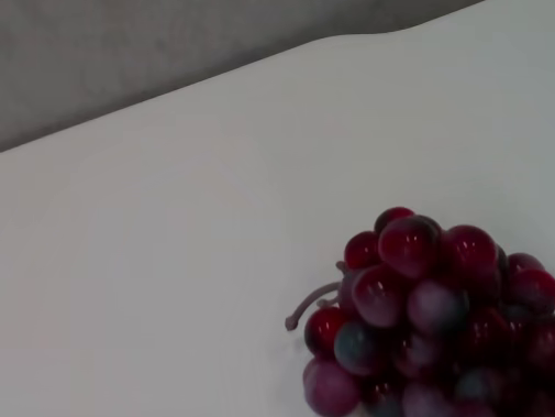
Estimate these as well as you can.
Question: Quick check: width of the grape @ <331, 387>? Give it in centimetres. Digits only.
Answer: 1.7

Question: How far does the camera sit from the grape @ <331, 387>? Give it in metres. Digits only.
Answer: 0.193

